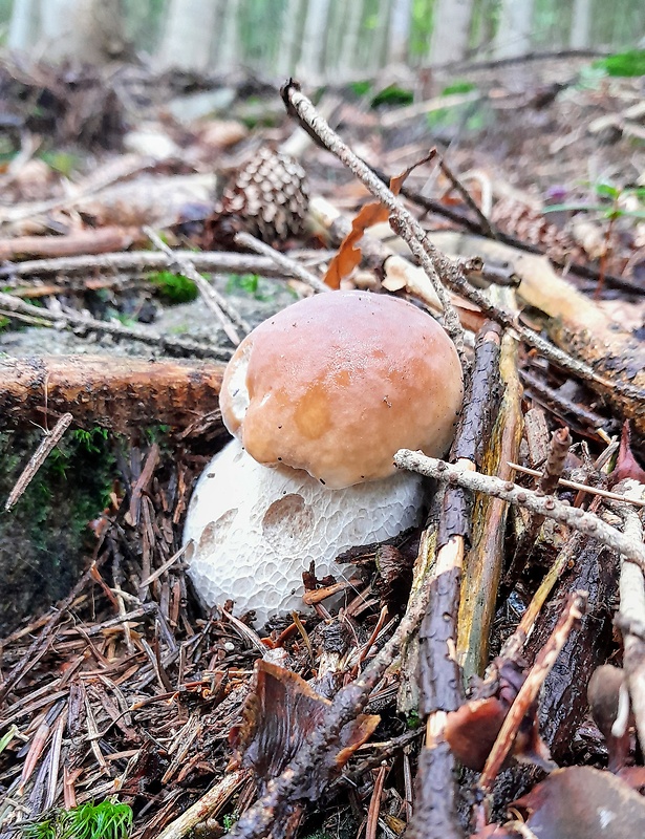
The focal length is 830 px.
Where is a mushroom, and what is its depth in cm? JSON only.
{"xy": [319, 443], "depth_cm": 20.9}
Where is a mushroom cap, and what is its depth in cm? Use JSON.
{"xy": [344, 386], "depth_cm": 20.7}
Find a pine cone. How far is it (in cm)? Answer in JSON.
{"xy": [260, 201], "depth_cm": 39.2}
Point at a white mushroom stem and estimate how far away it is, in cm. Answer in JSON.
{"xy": [282, 530], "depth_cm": 23.8}
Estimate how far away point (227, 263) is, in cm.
32.9
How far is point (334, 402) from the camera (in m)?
0.207
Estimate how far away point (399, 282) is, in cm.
28.6
